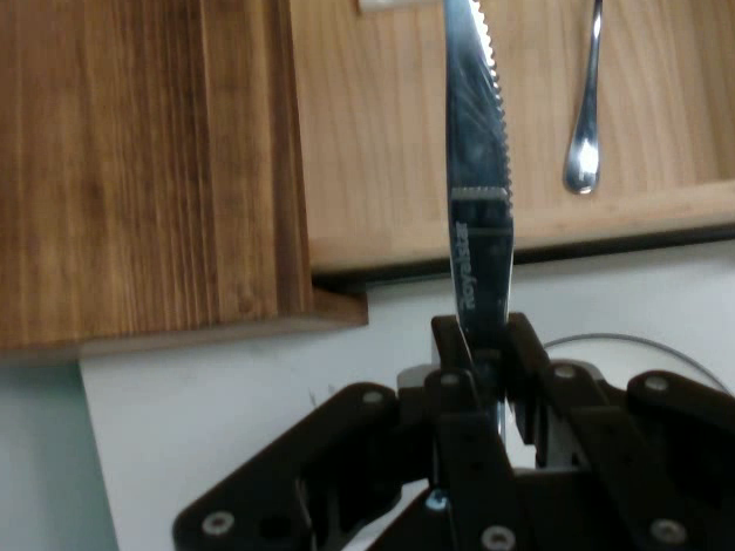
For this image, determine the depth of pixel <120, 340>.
428mm.
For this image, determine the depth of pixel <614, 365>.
451mm.
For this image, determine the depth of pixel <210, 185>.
400mm.
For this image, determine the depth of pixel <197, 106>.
407mm.
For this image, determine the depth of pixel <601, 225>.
368mm.
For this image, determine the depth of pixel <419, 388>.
156mm.
